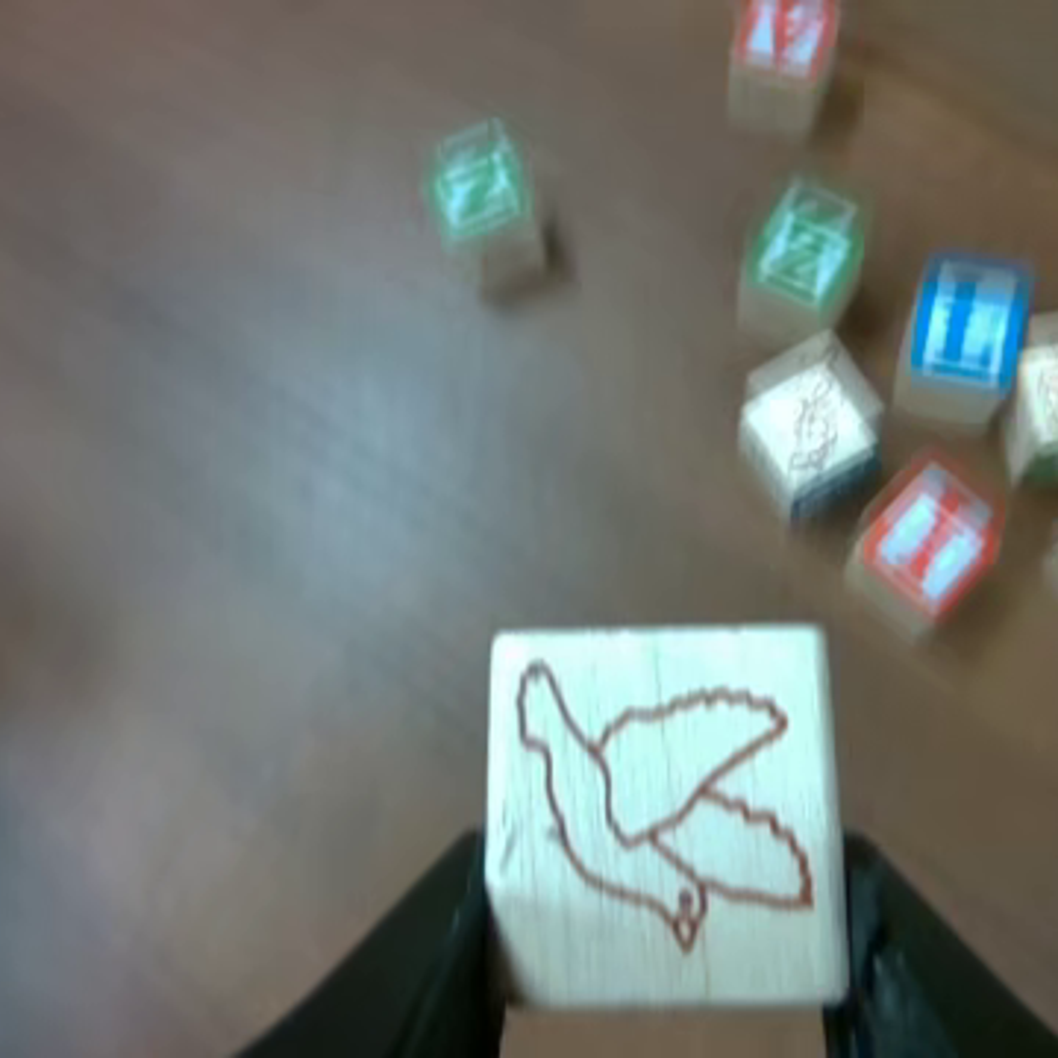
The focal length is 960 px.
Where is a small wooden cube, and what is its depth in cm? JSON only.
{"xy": [665, 871], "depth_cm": 7.9}
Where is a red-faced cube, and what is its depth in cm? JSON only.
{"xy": [927, 548], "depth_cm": 26.7}
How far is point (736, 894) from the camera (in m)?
0.079
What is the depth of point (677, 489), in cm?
30.7
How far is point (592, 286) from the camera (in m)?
0.330
